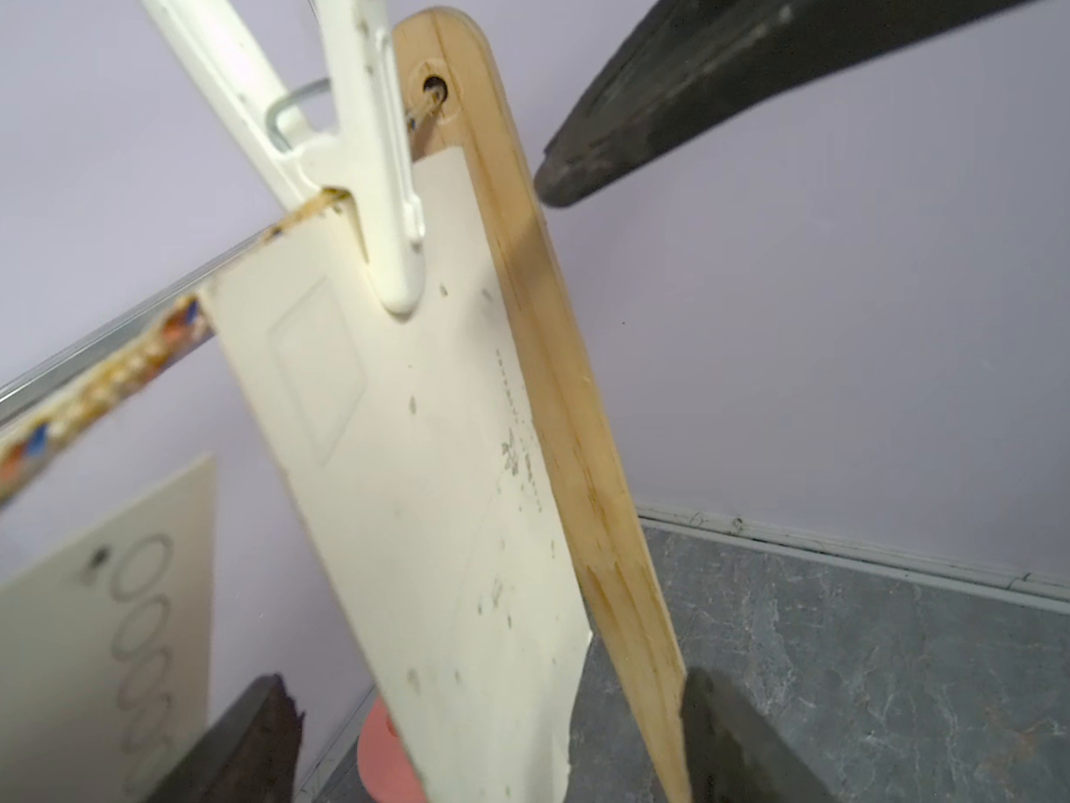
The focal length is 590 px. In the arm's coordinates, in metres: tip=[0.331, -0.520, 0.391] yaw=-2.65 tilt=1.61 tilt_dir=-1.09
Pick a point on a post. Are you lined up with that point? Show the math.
Post: at (550, 361)
Going straight down, the gripper lands at: (477, 705)
Error right in the picture ≈ 0.027 m
Error up in the picture ≈ 0.075 m
Picture right, in the arm's axes = (cos(yaw), sin(yaw)) = (cos(-2.65), sin(-2.65)) = (-0.882, -0.472)
Picture up, in the arm's axes = (-sin(yaw), cos(yaw)) = (0.472, -0.882)
Move = error right × picture right + error up × picture up = 0.027 × (-0.882, -0.472) + 0.075 × (0.472, -0.882) = (0.012, -0.079) m
Goal = tip + move = (0.331, -0.520) + (0.012, -0.079) = (0.343, -0.599) m
Distance to move = √(0.012² + (-0.079)²) = 0.080 m
Lined up (within 0.02 m)? 0.080 ≥ 0.02, so no
